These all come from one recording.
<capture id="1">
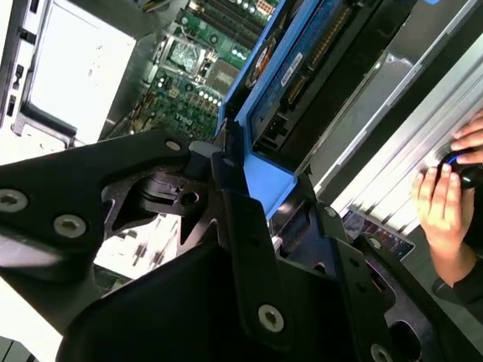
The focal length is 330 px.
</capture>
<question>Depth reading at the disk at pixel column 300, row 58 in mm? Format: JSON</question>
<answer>{"result_mm": 128}</answer>
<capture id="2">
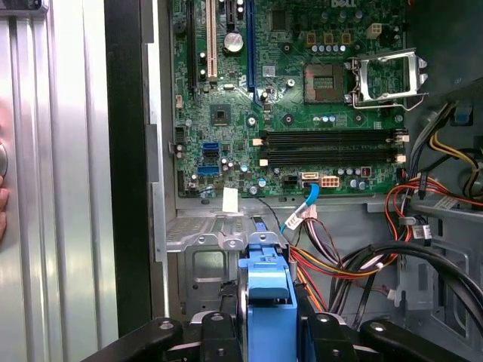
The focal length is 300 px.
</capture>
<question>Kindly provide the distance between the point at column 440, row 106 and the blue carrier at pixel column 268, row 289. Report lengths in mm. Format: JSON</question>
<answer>{"result_mm": 308}</answer>
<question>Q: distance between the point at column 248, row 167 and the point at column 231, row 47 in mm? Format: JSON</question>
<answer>{"result_mm": 126}</answer>
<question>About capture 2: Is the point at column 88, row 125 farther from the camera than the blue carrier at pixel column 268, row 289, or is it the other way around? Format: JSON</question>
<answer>{"result": "point at column 88, row 125"}</answer>
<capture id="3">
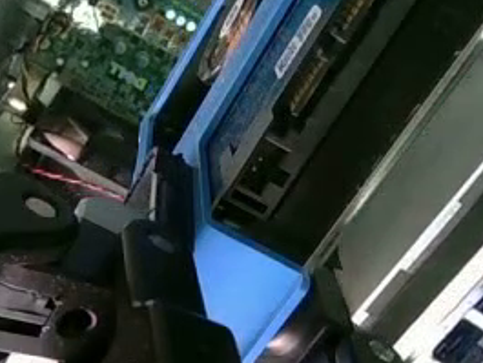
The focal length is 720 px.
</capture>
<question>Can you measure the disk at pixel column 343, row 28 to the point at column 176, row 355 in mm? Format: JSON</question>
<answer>{"result_mm": 70}</answer>
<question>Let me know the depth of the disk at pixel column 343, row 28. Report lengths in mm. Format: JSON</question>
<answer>{"result_mm": 131}</answer>
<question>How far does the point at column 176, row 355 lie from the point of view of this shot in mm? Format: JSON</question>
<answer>{"result_mm": 87}</answer>
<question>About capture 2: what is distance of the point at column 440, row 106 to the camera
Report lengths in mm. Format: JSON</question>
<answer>{"result_mm": 318}</answer>
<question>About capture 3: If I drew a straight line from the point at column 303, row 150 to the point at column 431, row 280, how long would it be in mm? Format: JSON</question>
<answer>{"result_mm": 255}</answer>
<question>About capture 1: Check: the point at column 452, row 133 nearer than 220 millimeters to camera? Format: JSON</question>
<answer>{"result": false}</answer>
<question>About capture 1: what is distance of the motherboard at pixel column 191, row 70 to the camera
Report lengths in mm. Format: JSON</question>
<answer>{"result_mm": 451}</answer>
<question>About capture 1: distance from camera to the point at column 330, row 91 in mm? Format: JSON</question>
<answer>{"result_mm": 129}</answer>
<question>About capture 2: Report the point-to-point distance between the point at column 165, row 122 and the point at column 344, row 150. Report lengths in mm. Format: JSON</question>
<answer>{"result_mm": 187}</answer>
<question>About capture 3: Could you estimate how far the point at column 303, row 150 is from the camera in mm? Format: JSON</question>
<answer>{"result_mm": 138}</answer>
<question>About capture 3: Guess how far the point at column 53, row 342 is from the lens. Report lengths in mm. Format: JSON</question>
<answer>{"result_mm": 113}</answer>
